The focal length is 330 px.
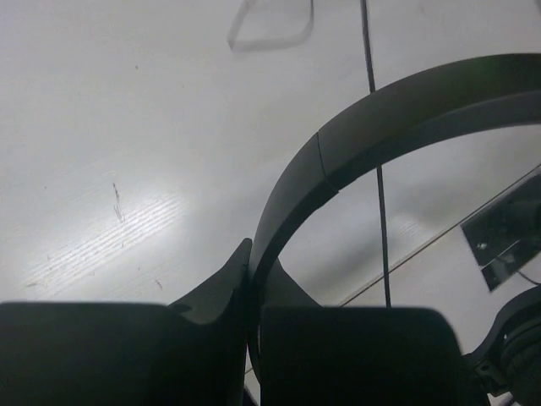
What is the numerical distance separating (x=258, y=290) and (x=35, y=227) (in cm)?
41.3

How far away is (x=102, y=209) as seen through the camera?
0.41 meters

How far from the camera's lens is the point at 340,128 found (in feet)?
0.28

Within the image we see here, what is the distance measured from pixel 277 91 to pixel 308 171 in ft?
1.36

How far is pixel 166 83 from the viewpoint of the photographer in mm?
434

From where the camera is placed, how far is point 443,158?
533 mm

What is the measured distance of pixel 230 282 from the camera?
9.3 cm

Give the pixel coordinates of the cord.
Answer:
(382, 204)

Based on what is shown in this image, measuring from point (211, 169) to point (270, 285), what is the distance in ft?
1.22

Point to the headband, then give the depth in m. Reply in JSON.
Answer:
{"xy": [380, 127], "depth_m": 0.073}

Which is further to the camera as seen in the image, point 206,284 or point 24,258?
point 24,258

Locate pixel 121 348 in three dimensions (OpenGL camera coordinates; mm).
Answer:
(-14, -13, -31)

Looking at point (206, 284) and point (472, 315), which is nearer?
point (206, 284)

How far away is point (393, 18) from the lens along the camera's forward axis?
0.52m

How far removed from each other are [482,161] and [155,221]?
527 millimetres

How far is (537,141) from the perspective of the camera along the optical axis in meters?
0.58

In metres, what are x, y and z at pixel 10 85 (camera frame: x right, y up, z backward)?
(-0.310, 0.144, -0.391)

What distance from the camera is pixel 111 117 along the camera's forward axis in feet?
1.37

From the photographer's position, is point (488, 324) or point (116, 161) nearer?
point (116, 161)
